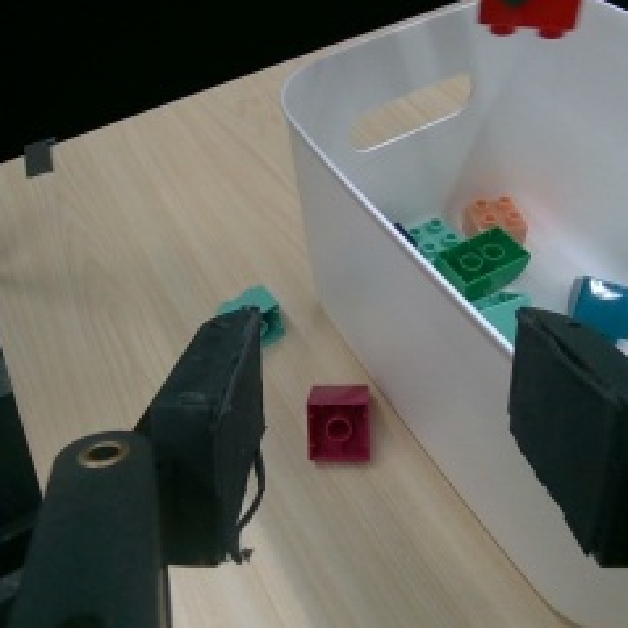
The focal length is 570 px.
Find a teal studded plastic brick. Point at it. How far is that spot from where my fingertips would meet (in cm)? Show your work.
Where the fingertips would meet: at (383, 345), depth ≈ 11.2 cm
Teal studded plastic brick: at (479, 266), depth ≈ 33.9 cm
Forward = object depth − fingertip depth = 33.9 − 11.2 = 22.7 cm
Right of the fingertips ≈ 7.5 cm
Down from the fingertips ≈ -3.3 cm
Total distance = √(forward² + right² + down²) = √(22.7² + 7.5² + (-3.3)²) = 24.1 cm
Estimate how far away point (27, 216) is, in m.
0.431
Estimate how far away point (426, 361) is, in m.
0.225
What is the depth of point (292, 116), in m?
0.259
